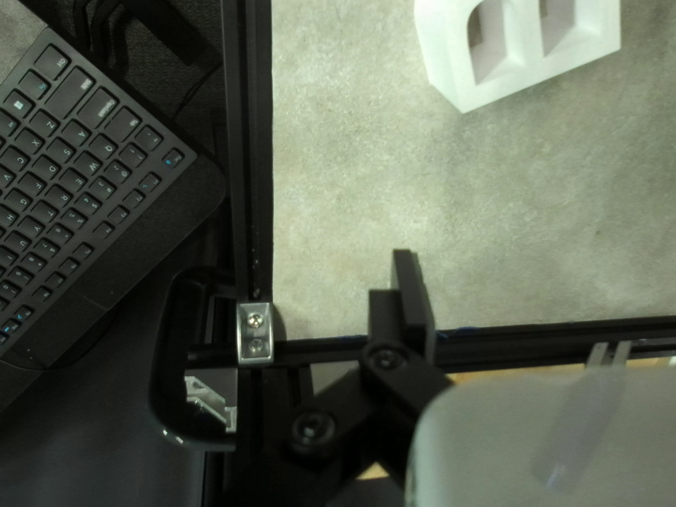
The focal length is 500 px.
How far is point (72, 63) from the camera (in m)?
0.343
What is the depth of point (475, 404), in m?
0.077
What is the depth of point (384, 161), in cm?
24.4
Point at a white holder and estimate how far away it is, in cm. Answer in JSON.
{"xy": [517, 77], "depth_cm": 18.8}
